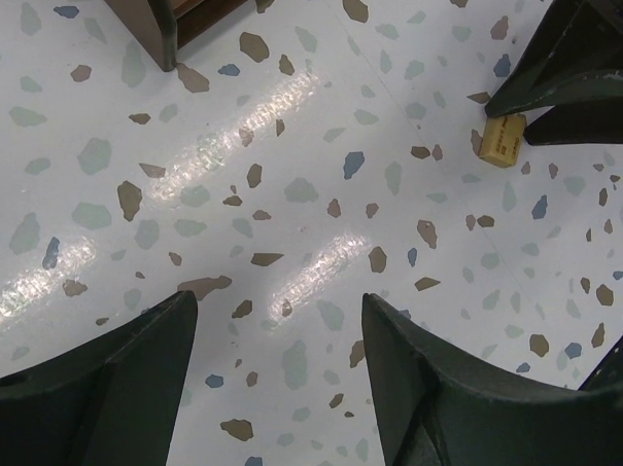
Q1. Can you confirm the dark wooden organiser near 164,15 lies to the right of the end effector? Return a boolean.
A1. False

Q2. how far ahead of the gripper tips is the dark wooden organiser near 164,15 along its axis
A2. 98 millimetres.

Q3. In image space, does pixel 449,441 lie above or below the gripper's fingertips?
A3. Below.

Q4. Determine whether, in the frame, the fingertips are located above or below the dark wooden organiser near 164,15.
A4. Below.

